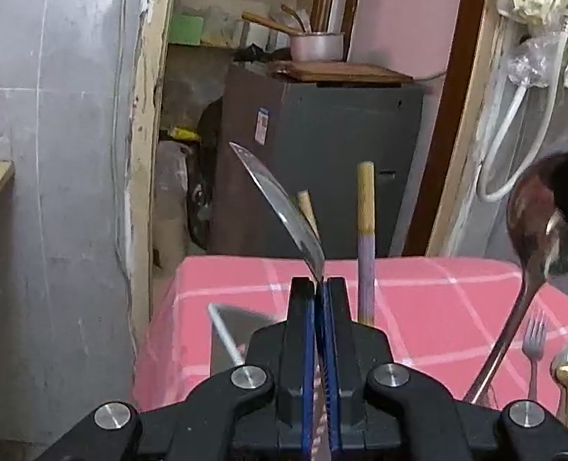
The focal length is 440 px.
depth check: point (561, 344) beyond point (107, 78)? No.
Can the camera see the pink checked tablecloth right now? Yes.
